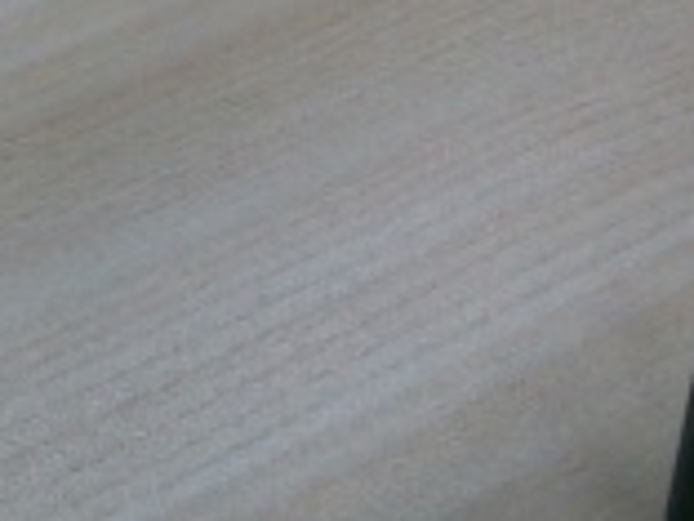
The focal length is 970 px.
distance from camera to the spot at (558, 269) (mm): 124
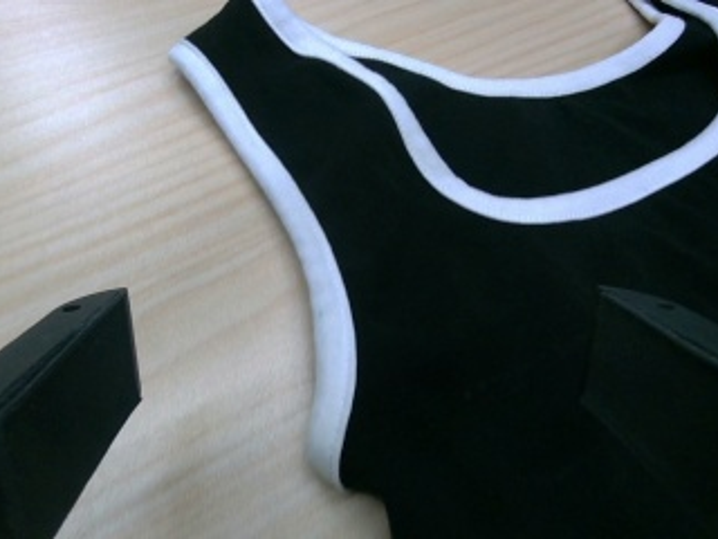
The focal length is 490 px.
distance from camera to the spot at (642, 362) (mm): 80
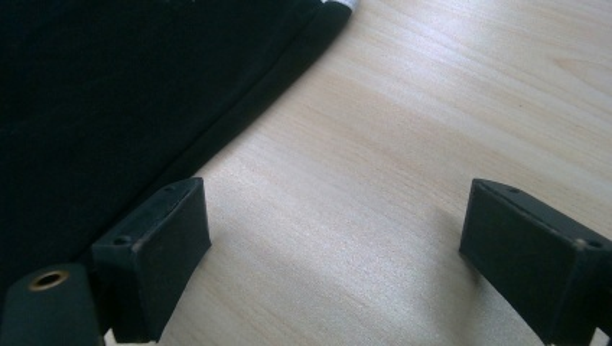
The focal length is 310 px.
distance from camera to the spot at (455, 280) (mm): 105
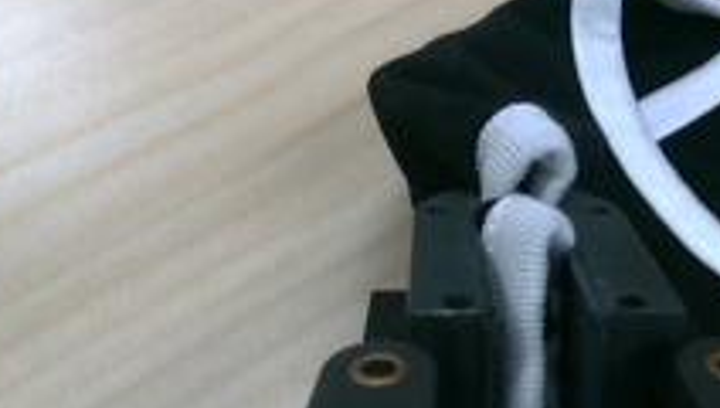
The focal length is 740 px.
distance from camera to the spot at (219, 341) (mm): 146
